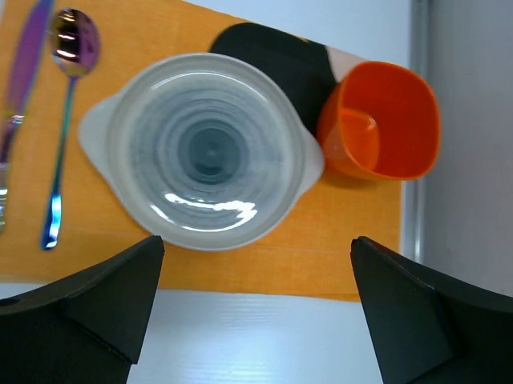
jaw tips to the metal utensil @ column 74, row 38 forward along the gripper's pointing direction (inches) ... 7.8
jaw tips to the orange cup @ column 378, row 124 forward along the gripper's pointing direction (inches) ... 8.7
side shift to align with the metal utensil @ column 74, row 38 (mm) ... left by 157
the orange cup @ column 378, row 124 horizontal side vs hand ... right
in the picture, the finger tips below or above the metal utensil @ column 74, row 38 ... below
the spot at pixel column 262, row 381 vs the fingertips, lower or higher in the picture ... lower
